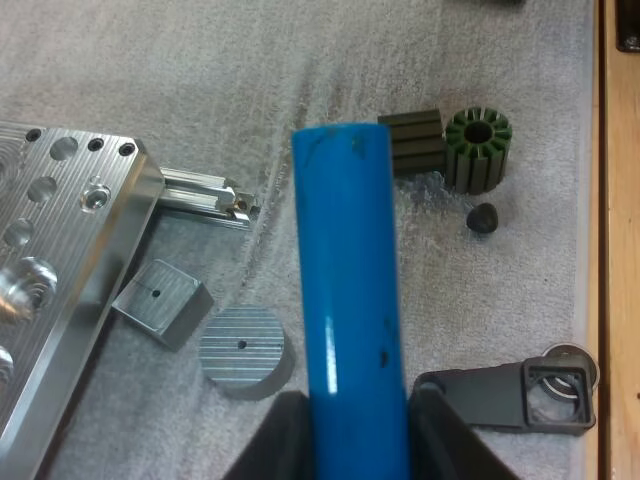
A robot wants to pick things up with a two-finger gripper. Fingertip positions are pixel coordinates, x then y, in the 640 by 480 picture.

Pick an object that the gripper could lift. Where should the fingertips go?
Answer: [[450, 219], [514, 229]]

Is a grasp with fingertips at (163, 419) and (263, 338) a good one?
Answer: No

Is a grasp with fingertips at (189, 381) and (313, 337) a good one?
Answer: Yes

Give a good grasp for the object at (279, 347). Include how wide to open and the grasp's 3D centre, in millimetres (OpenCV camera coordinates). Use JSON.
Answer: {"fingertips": [[202, 397], [299, 318]], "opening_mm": 71, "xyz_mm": [-47, 63, 358]}

